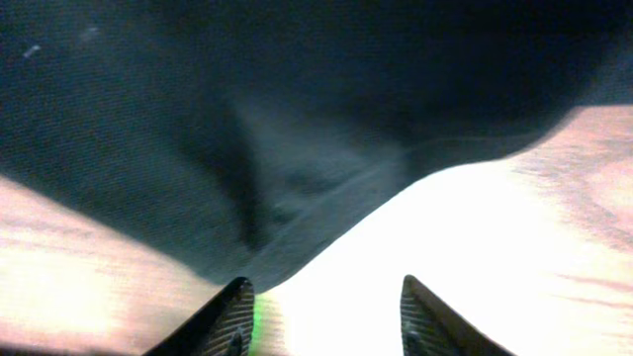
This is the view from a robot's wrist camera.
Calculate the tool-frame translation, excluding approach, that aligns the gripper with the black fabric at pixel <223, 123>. It's 1.0 in to the left and 1.8 in up in the gripper's frame.
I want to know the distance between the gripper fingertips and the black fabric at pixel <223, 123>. 2.2 in in a straight line.
